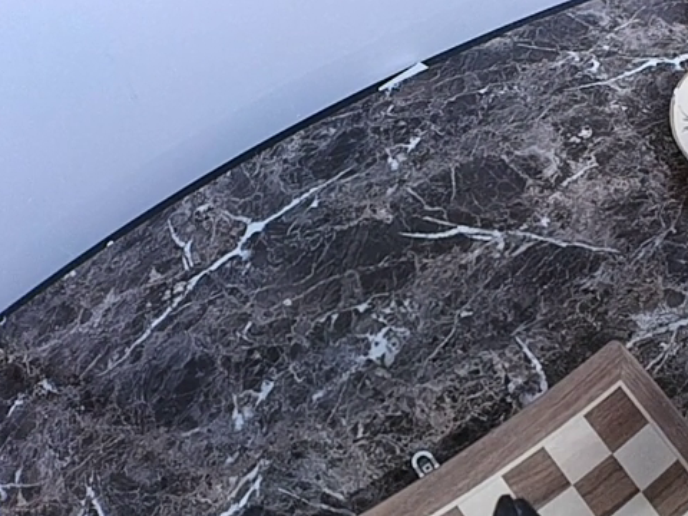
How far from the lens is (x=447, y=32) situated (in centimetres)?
50.1

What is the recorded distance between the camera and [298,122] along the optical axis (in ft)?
1.66

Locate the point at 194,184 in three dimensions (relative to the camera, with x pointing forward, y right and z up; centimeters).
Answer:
(49.7, -15.7, 7.7)

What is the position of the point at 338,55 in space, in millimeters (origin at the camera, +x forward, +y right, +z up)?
(471, -7, 205)

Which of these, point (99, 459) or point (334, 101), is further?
point (334, 101)

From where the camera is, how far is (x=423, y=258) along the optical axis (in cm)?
37.3

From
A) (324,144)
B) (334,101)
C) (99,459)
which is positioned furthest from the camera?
(334,101)

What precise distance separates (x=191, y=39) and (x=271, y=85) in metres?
0.10

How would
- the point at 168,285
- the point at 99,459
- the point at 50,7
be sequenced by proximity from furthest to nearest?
the point at 168,285 > the point at 99,459 > the point at 50,7

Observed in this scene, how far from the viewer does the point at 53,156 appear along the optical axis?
405mm

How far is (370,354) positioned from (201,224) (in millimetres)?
213

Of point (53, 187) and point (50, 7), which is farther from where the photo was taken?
point (53, 187)

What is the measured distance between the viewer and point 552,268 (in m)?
0.34

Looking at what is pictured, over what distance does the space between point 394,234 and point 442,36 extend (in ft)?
0.86

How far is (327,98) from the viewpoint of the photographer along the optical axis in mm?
502

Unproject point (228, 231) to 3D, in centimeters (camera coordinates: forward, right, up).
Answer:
(43.7, -10.4, 2.4)

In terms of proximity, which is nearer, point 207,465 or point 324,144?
point 207,465

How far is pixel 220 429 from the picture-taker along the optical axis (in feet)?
1.12

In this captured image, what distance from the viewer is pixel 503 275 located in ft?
1.14

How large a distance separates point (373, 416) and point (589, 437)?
0.466 ft

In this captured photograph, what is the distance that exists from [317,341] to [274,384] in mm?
45

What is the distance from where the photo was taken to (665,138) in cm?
37.2

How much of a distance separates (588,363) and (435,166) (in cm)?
21.5
